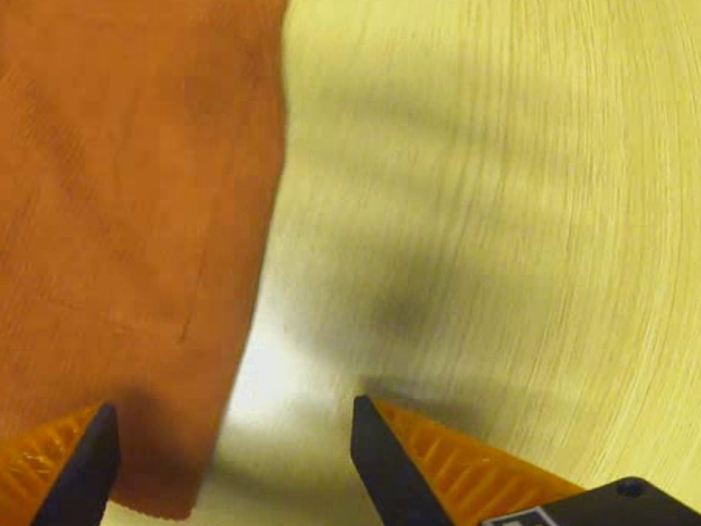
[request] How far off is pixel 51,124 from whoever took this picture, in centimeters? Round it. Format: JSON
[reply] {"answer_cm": 17}
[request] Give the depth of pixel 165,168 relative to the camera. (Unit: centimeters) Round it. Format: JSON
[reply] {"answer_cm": 17}
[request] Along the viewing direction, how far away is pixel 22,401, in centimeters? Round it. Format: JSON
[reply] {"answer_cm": 14}
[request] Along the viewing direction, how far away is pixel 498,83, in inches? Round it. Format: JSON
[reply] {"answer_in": 8}
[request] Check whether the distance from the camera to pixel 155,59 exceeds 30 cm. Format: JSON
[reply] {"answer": false}
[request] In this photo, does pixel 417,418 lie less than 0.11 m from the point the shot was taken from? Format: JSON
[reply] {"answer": false}
